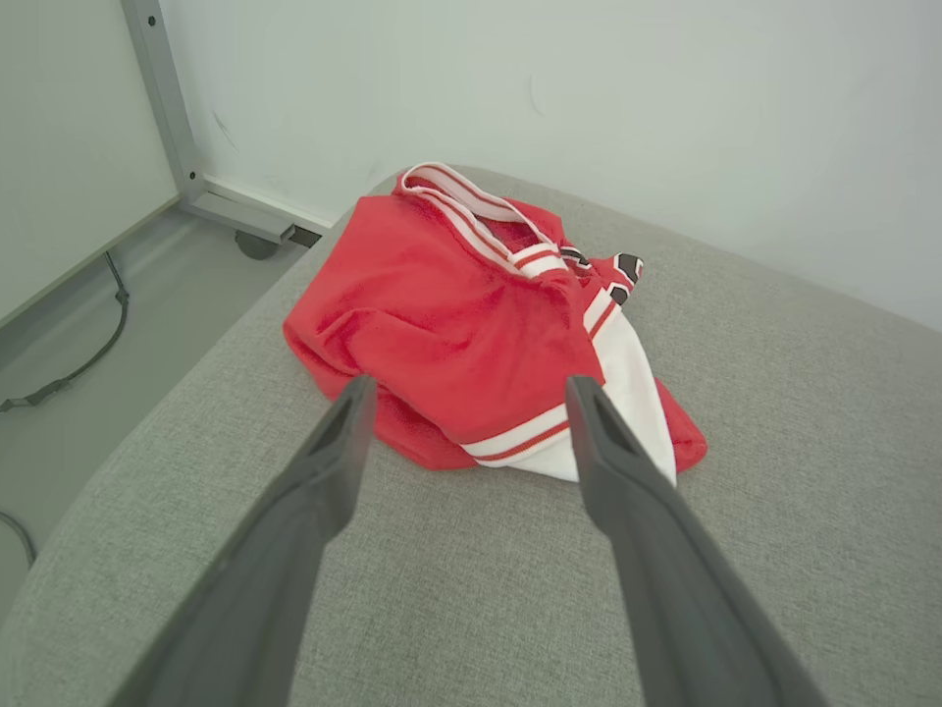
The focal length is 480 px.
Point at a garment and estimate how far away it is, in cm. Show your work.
Location: (460, 305)
Edges: (329, 257), (705, 452)
Size in the image = sqrt((705 - 329)^2 + (452 - 257)^2) = 424 px
Real size: about 23.8 cm
Distance from the camera = focal length * real size / size in the image = 480 * 23.8 / 424 = 26.9 cm
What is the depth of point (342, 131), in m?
0.641
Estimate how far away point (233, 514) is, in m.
0.220
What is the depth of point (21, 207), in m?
0.551
